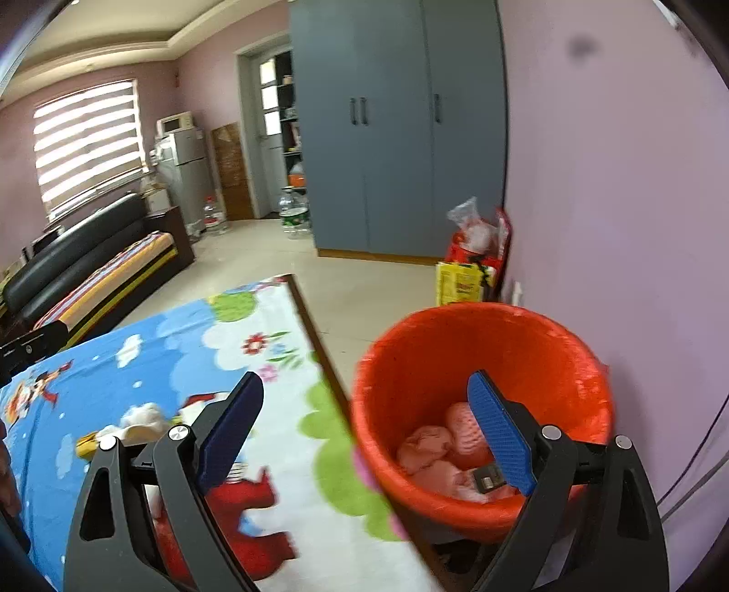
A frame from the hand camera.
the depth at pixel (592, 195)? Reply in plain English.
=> The distance between the lens and pixel (592, 195) is 35.3 cm.
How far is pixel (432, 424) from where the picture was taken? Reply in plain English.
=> Pixel (432, 424) is at a depth of 38.2 cm.
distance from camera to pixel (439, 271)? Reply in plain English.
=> From where the picture was taken, pixel (439, 271) is about 112.6 cm away.
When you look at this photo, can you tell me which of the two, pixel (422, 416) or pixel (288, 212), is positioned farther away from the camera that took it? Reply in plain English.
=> Between pixel (422, 416) and pixel (288, 212), the more distant from the lens is pixel (288, 212).
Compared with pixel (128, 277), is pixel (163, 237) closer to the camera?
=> No.
